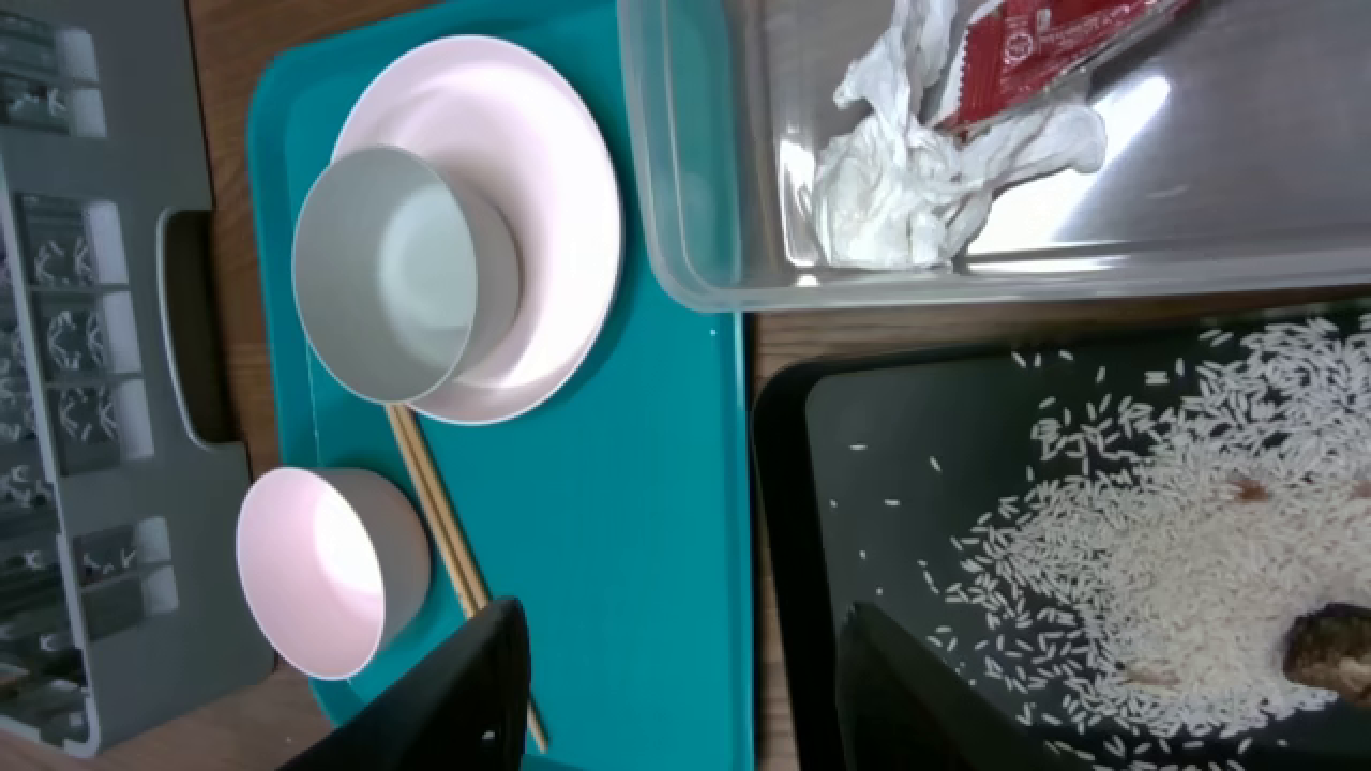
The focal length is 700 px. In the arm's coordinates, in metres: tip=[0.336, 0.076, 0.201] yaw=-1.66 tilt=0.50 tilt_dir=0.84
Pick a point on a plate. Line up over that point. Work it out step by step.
Plate: at (468, 103)
Spot straight below the gripper: (885, 405)
Error right in the image: about -0.207 m
Error up in the image: about 0.138 m
Image right, in the arm's axes = (cos(yaw), sin(yaw)) = (cos(-1.66), sin(-1.66)) = (-0.089, -0.996)
Image up, in the arm's axes = (-sin(yaw), cos(yaw)) = (0.996, -0.089)
Move = error right * image right + error up * image up = -0.207 * (-0.089, -0.996) + 0.138 * (0.996, -0.089) = (0.156, 0.194) m
Target = tip + move = (0.336, 0.076) + (0.156, 0.194) = (0.492, 0.270) m
Length of the move = sqrt(0.156^2 + 0.194^2) = 0.249 m
Lined up already (within 0.02 m)? 0.249 >= 0.02, so no
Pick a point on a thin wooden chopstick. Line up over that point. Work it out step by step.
Thin wooden chopstick: at (459, 560)
Spot straight below the gripper: (885, 405)
Error right in the image: about -0.225 m
Error up in the image: about -0.104 m
Image right, in the arm's axes = (cos(yaw), sin(yaw)) = (cos(-1.66), sin(-1.66)) = (-0.089, -0.996)
Image up, in the arm's axes = (-sin(yaw), cos(yaw)) = (0.996, -0.089)
Move = error right * image right + error up * image up = -0.225 * (-0.089, -0.996) + (-0.104) * (0.996, -0.089) = (-0.084, 0.233) m
Target = tip + move = (0.336, 0.076) + (-0.084, 0.233) = (0.252, 0.309) m
Length of the move = sqrt((-0.084)^2 + 0.233^2) = 0.248 m
Lined up already (within 0.02 m)? 0.248 >= 0.02, so no
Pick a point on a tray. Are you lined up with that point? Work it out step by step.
Tray: at (596, 489)
Spot straight below the gripper: (885, 405)
Error right in the image: about -0.138 m
Error up in the image: about -0.053 m
Image right, in the arm's axes = (cos(yaw), sin(yaw)) = (cos(-1.66), sin(-1.66)) = (-0.089, -0.996)
Image up, in the arm's axes = (-sin(yaw), cos(yaw)) = (0.996, -0.089)
Move = error right * image right + error up * image up = -0.138 * (-0.089, -0.996) + (-0.053) * (0.996, -0.089) = (-0.041, 0.142) m
Target = tip + move = (0.336, 0.076) + (-0.041, 0.142) = (0.295, 0.218) m
Length of the move = sqrt((-0.041)^2 + 0.142^2) = 0.148 m
Lined up (within 0.02 m)? 0.148 >= 0.02, so no
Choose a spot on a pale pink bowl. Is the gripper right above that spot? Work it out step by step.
Pale pink bowl: at (335, 566)
Spot straight below the gripper: (885, 405)
Error right in the image: about -0.320 m
Error up in the image: about -0.124 m
Image right, in the arm's axes = (cos(yaw), sin(yaw)) = (cos(-1.66), sin(-1.66)) = (-0.089, -0.996)
Image up, in the arm's axes = (-sin(yaw), cos(yaw)) = (0.996, -0.089)
Move = error right * image right + error up * image up = -0.320 * (-0.089, -0.996) + (-0.124) * (0.996, -0.089) = (-0.095, 0.330) m
Target = tip + move = (0.336, 0.076) + (-0.095, 0.330) = (0.241, 0.406) m
Length of the move = sqrt((-0.095)^2 + 0.330^2) = 0.343 m
Lined up (within 0.02 m)? 0.343 >= 0.02, so no
